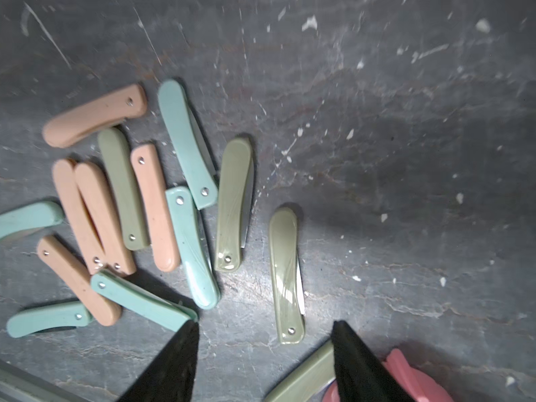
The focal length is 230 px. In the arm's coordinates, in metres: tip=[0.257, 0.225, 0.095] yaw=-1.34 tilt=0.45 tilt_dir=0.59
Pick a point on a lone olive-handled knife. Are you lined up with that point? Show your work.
Lone olive-handled knife: at (284, 275)
Where the gripper would land: (287, 264)
Offset right in the picture ≈ -0.002 m
Offset up in the picture ≈ -0.010 m
Picture right, in the arm's axes = (cos(yaw), sin(yaw)) = (cos(-1.34), sin(-1.34)) = (0.229, -0.973)
Picture up, in the arm's axes = (-sin(yaw), cos(yaw)) = (0.973, 0.229)
Move = offset right × picture right + offset up × picture up = -0.002 × (0.229, -0.973) + (-0.010) × (0.973, 0.229) = (-0.010, 0.000) m
Target = tip + move = (0.257, 0.225) + (-0.010, 0.000) = (0.247, 0.225) m
Length of the move = √((-0.010)² + 0.000²) = 0.010 m
Lined up (within 0.02 m)? 0.010 < 0.02, so yes
